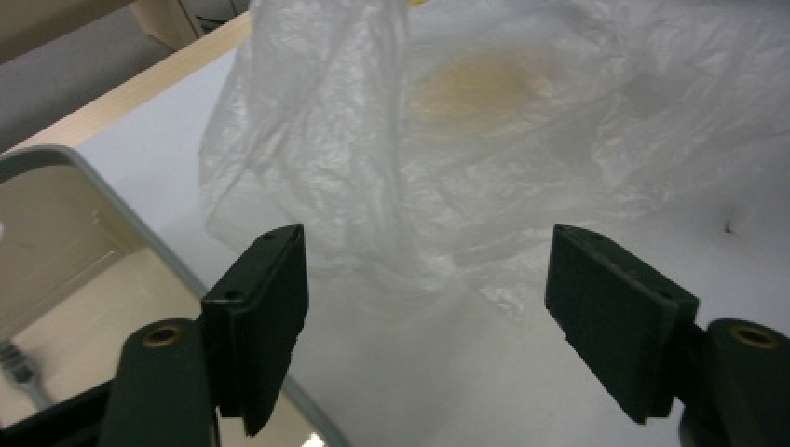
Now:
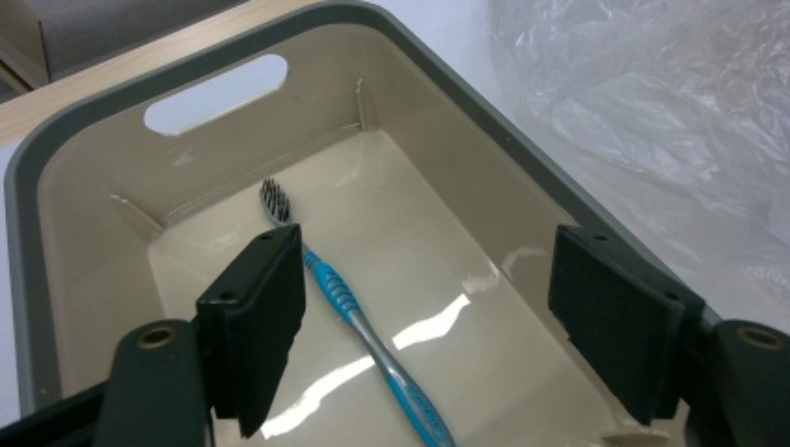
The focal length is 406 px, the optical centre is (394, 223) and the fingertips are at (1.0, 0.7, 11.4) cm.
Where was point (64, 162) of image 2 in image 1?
out of view
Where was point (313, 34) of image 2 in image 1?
[13, 183]
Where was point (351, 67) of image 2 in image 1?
[77, 202]
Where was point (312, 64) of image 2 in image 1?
[31, 210]
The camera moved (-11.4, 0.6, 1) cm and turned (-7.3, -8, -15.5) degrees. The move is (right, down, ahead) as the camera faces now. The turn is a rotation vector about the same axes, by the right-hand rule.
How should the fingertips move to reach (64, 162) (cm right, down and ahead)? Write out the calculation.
Match in image 1: out of view, so can't triangulate
Depth by eye: about 20.0 cm
Right of the camera: about -16.5 cm
Down from the camera: about -3.0 cm
From the fingertips = (right, down, depth) - fingertips = (-16.5, -3.0, 20.0) - (1.0, 0.7, 11.4) = (-17.5, -3.7, 8.6) cm
Between the fingers? no
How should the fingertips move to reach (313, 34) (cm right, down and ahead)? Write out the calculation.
Match in image 1: (13, 183)
Lens distortion: small
Corrected for the turn = (13, 183) rotated by (7.3, 8, 15.5) degrees = (125, 51)
Parallax in x = 125 - 313 = -188 px
Pixels from centre = 125 - 394 = -269 px
Depth = (focal length * move right - pixels from centre * move ahead) / parallax = (406 * (-11.4) - (-269) * 1) / (-188) = (-4628.4 - (-269)) / (-188) = -4359.4 / (-188) = 23.2 cm
Right of the camera = (x - centre x) * depth / focal length = (313 - 394) * 23.2 / 406 = -4.6 cm
Down from the camera = (y - centre y) * depth / focal length = (34 - 223) * 23.2 / 406 = -10.8 cm
From the fingertips = (right, down, depth) - fingertips = (-4.6, -10.8, 23.2) - (1.0, 0.7, 11.4) = (-5.6, -11.5, 11.8) cm
Between the fingers? no
